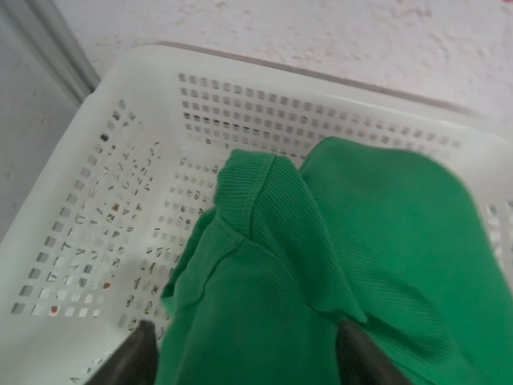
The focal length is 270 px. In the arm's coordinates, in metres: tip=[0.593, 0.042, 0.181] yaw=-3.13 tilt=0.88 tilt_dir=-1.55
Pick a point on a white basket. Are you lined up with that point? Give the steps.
White basket: at (76, 276)
Spot straight below the gripper: (248, 327)
Gap right in the image ≈ -0.138 m
Gap up in the image ≈ 0.033 m
Image right, in the arm's axes = (cos(yaw), sin(yaw)) = (cos(-3.13), sin(-3.13)) = (-1.000, -0.012)
Image up, in the arm's axes = (-sin(yaw), cos(yaw)) = (0.012, -1.000)
Move = gap right × image right + gap up × image up = -0.138 × (-1.000, -0.012) + 0.033 × (0.012, -1.000) = (0.138, -0.031) m
Goal = tip + move = (0.593, 0.042) + (0.138, -0.031) = (0.731, 0.011) m
Length of the move = √(0.138² + (-0.031)²) = 0.141 m
Lined up (within 0.02 m)? 0.141 ≥ 0.02, so no
